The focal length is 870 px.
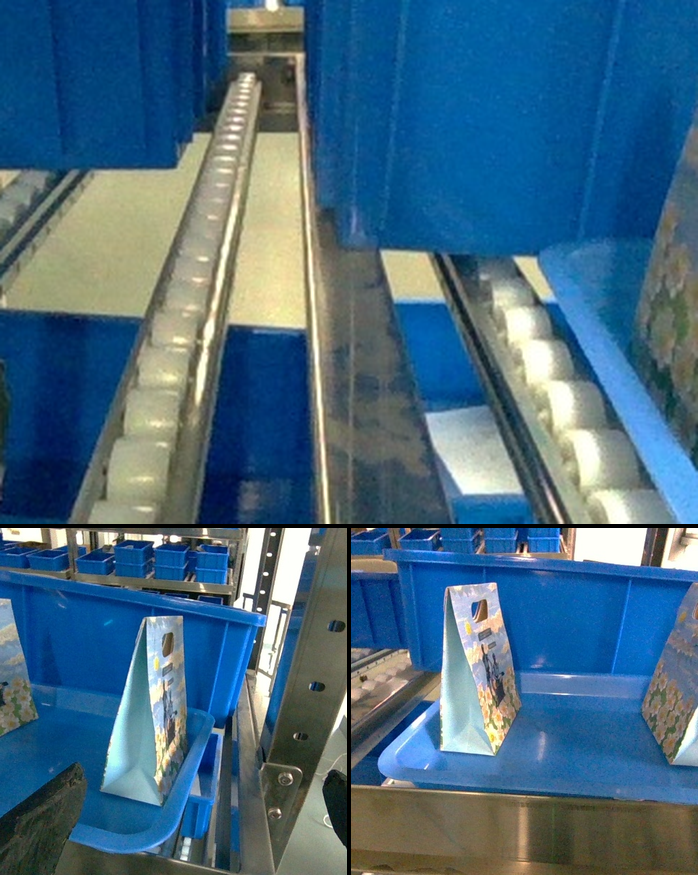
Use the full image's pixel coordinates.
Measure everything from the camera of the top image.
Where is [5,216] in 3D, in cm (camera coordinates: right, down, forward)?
(-24.0, -3.2, 58.9)

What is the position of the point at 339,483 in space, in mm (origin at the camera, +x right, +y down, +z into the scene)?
(-3, 69, 277)

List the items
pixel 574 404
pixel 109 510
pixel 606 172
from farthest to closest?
pixel 606 172 → pixel 574 404 → pixel 109 510

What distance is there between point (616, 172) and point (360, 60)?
139mm

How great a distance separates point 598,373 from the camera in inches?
12.84

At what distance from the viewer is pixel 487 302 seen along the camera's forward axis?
474mm

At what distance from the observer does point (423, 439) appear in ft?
0.968

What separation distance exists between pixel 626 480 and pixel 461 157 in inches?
6.88

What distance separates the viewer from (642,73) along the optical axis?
1.357 feet

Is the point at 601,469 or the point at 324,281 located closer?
the point at 601,469

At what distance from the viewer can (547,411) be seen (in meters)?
0.368

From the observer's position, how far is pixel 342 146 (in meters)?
0.430

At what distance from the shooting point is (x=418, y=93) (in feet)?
1.350

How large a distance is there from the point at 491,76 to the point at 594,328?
0.131m

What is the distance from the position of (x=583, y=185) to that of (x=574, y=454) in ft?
0.508

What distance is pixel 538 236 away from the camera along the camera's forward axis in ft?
1.471

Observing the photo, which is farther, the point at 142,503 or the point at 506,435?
the point at 506,435
